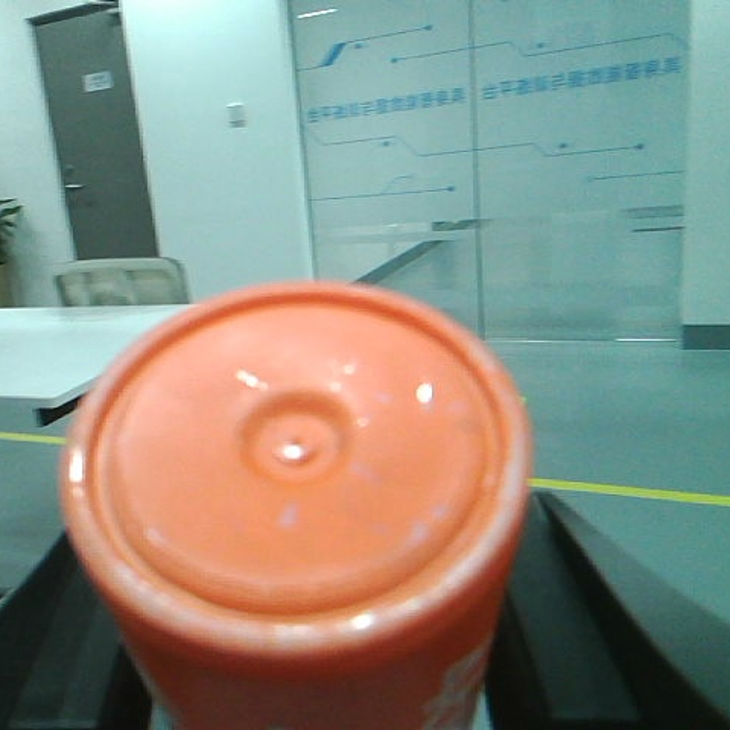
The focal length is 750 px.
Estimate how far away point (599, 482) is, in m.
2.181
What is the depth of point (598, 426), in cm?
255.8
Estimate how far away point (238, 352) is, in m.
0.088
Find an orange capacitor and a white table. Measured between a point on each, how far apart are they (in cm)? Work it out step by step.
Orange capacitor: pixel (297, 487), depth ~ 7.7 cm
White table: pixel (52, 355), depth ~ 164.3 cm
Gap in the image plane ~ 55.4 cm
Depth gap = 164.3 - 7.7 = 156.6 cm
Distance = sqrt(gap in the image plane**2 + depth gap**2) = sqrt(55.4**2 + 156.6**2) = 166.1 cm
